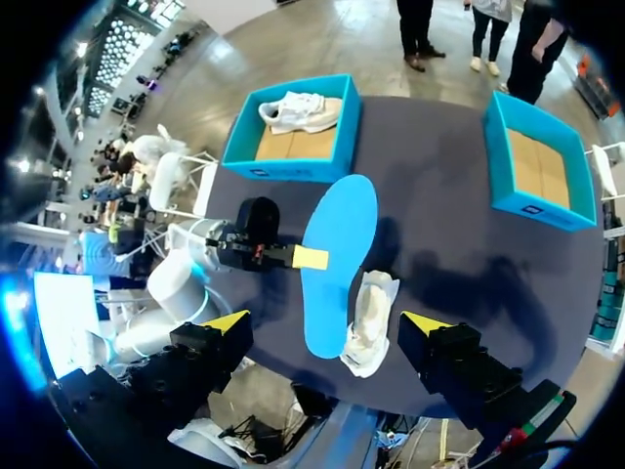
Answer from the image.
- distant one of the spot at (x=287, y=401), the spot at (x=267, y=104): The spot at (x=287, y=401)
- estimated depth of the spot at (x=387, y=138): 52.5 centimetres
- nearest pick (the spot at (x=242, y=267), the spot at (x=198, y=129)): The spot at (x=242, y=267)
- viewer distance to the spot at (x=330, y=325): 25.1 centimetres
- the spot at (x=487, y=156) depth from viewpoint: 41.6 centimetres
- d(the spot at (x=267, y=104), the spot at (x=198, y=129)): 254.3 centimetres
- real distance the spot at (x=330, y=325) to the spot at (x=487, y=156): 59.7 centimetres
